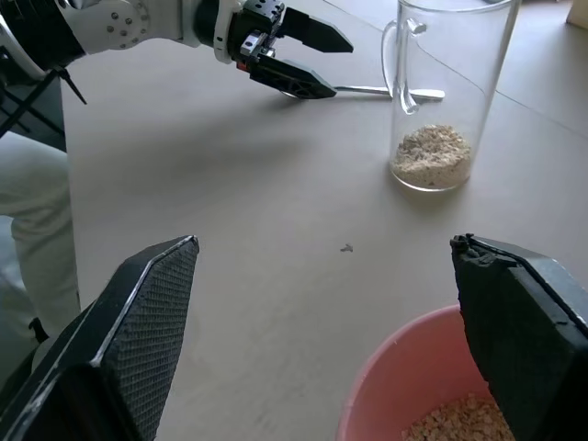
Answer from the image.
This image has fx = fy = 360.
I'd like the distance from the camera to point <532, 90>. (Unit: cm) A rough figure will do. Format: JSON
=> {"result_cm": 32}
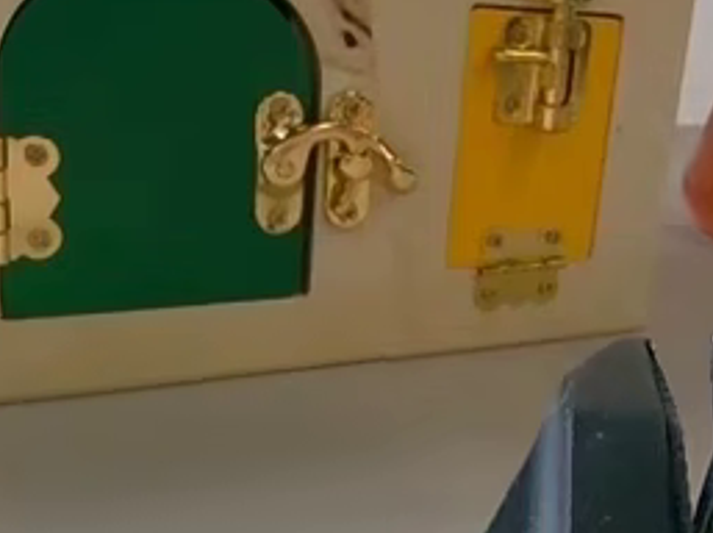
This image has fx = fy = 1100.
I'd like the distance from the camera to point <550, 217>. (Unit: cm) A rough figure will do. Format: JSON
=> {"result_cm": 30}
